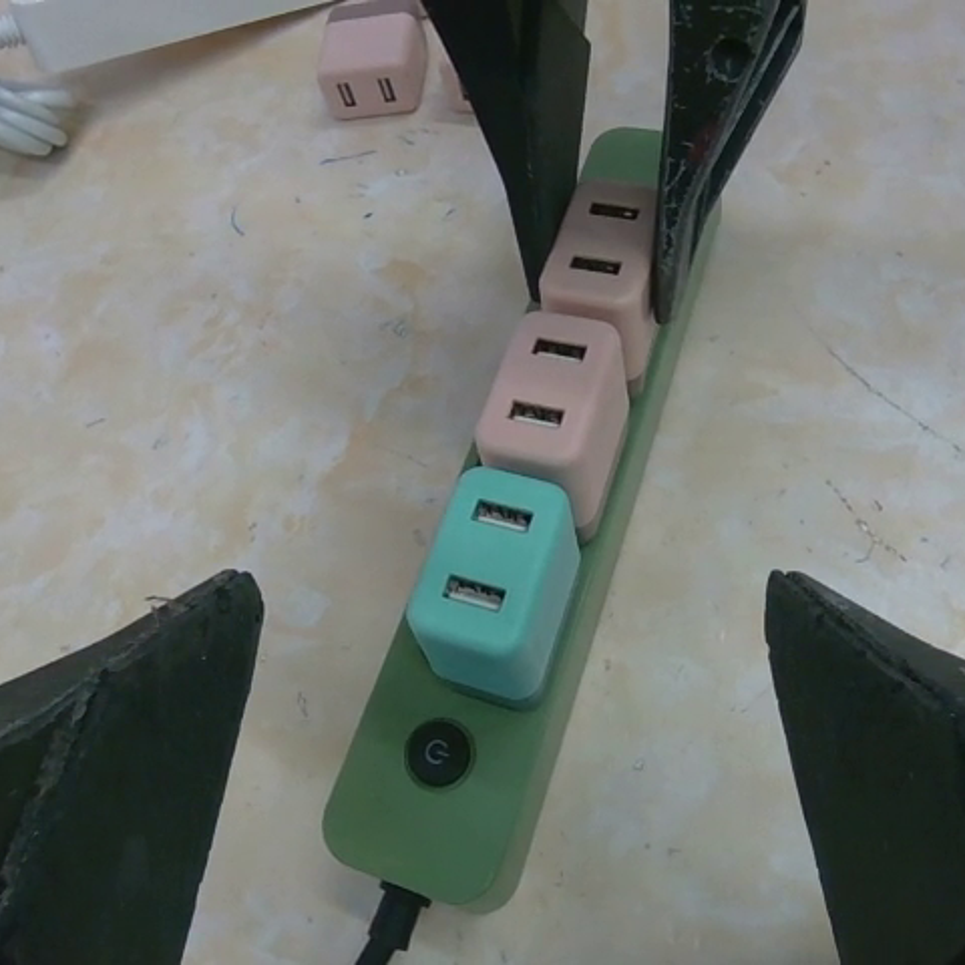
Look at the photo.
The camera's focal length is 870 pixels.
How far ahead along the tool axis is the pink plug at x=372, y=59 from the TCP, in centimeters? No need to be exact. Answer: 29 centimeters ahead.
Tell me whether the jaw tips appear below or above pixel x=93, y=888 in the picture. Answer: In the picture, the jaw tips are above pixel x=93, y=888.
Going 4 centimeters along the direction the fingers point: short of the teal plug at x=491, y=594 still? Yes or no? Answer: No
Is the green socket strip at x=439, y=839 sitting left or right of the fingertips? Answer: Left.
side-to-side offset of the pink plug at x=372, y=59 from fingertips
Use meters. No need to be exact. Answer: Roughly 0.06 meters to the left.
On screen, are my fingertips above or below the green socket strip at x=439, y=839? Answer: In the picture, the fingertips are above the green socket strip at x=439, y=839.
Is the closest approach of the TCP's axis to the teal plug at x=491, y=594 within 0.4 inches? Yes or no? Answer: No
